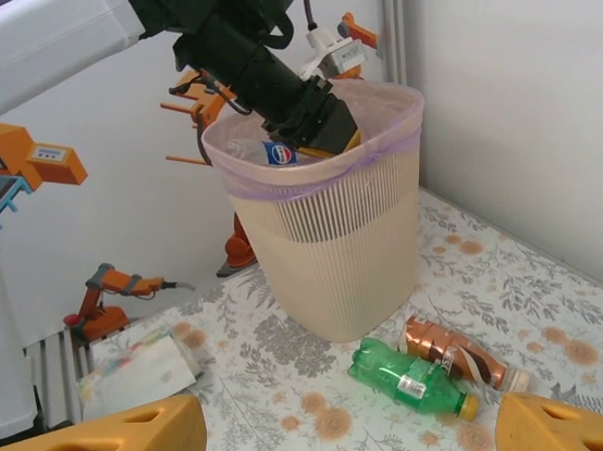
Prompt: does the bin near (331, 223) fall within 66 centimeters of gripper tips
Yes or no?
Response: yes

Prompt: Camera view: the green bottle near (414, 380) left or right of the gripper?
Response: right

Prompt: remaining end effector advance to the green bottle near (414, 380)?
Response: 32.0 centimeters

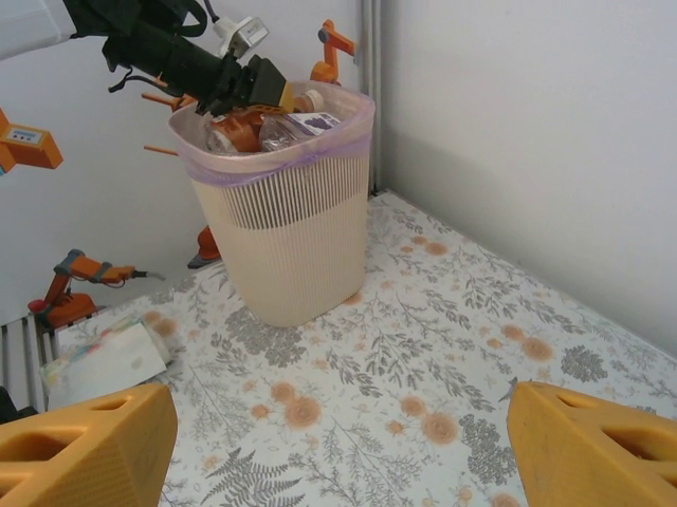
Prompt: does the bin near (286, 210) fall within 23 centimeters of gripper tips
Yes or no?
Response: no

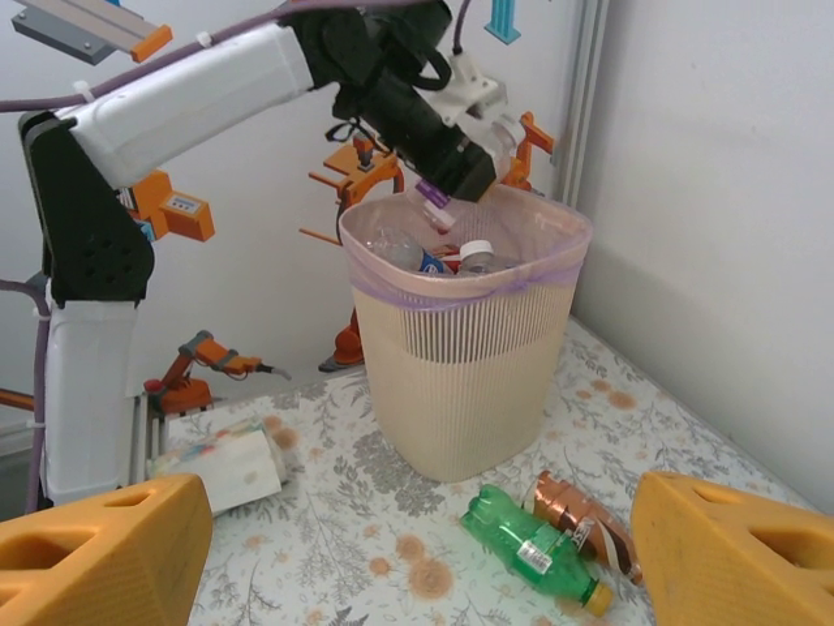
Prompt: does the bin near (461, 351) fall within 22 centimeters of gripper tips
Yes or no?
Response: no

